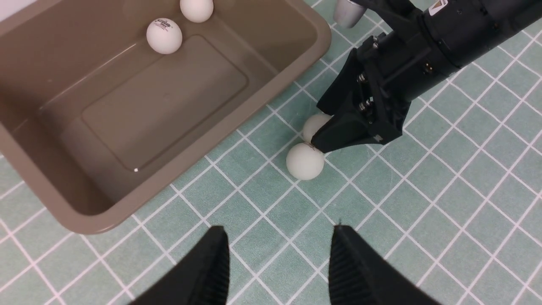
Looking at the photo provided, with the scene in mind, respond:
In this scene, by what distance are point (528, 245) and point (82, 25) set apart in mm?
518

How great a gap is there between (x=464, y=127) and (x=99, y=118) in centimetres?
41.7

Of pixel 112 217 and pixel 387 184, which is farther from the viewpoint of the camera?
pixel 387 184

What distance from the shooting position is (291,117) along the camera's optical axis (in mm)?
442

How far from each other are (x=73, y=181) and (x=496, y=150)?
1.480 ft

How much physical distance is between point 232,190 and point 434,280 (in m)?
0.22

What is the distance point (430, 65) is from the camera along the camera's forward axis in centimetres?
28.1

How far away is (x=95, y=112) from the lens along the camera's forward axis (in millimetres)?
420

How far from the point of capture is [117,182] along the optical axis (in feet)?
1.29

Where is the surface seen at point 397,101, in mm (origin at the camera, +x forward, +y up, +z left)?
(312, 46, -102)

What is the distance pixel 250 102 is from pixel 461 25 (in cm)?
17.3

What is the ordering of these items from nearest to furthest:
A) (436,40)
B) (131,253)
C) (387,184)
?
(436,40) < (131,253) < (387,184)

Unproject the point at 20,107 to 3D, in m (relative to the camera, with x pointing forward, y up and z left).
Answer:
(0.396, 0.052, 0.260)

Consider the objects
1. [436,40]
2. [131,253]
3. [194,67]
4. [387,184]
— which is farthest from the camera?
[194,67]

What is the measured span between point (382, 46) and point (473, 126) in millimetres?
222

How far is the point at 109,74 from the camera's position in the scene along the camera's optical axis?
0.44 meters

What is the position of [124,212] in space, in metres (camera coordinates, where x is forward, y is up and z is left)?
(0.297, -0.042, 0.115)

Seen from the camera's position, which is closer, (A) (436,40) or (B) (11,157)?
(A) (436,40)

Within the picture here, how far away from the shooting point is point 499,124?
18.05 inches

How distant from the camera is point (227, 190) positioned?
402mm

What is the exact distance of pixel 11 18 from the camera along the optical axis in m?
0.35

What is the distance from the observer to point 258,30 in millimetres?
441

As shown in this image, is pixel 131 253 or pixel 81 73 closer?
pixel 131 253
